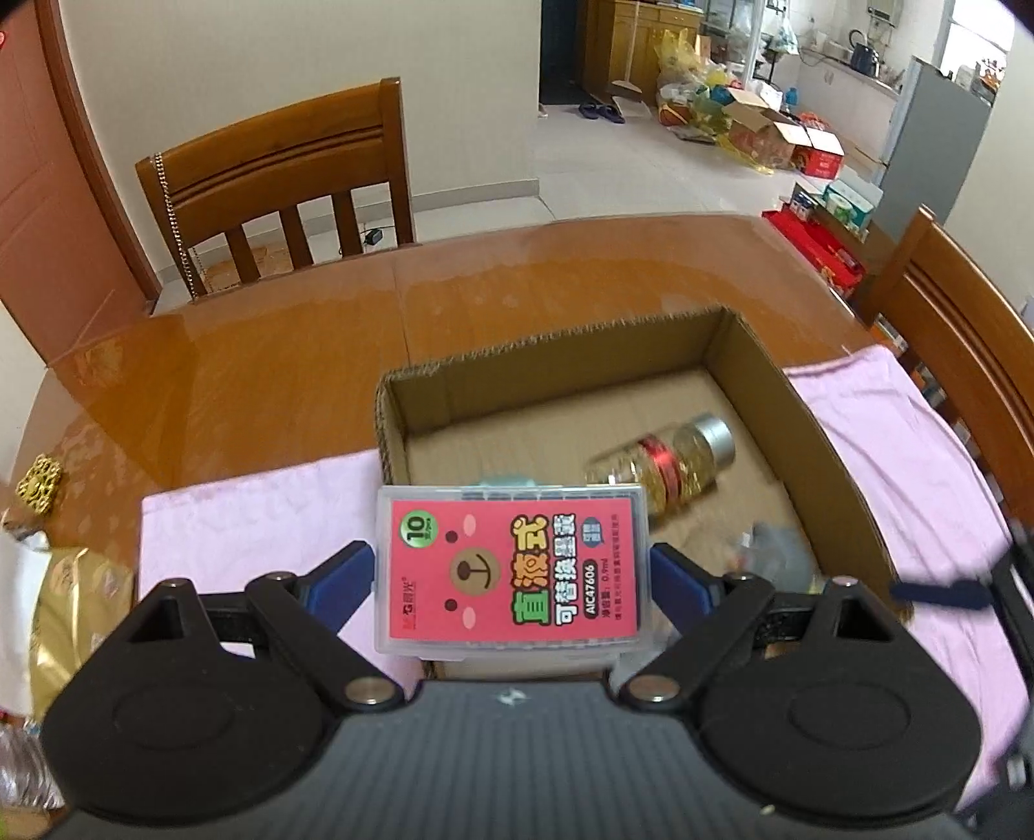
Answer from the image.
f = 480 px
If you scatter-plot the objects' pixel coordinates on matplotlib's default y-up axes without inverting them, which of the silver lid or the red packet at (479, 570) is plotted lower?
the silver lid
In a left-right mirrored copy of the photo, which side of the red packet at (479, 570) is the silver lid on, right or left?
left
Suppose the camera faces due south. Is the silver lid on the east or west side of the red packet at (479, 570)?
west
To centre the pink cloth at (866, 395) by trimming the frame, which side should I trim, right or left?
left
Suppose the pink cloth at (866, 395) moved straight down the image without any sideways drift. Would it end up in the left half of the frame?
no
